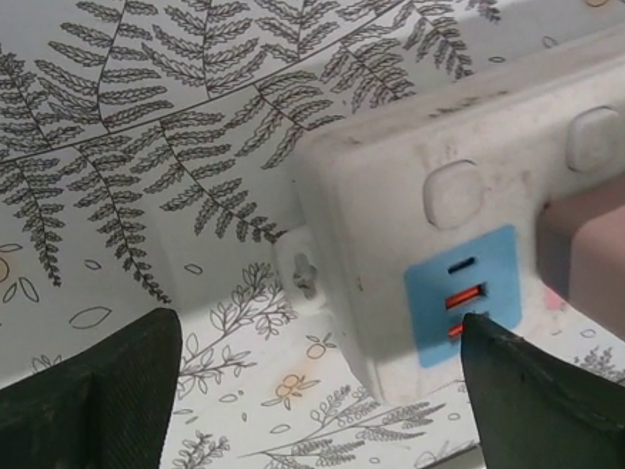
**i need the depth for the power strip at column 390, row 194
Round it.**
13 cm

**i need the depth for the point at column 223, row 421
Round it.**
17 cm

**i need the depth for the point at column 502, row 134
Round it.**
13 cm

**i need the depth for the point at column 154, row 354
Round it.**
13 cm

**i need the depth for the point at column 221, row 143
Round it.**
14 cm

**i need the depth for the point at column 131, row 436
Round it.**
11 cm

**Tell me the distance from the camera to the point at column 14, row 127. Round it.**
12 cm

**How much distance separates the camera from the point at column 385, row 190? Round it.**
13 cm

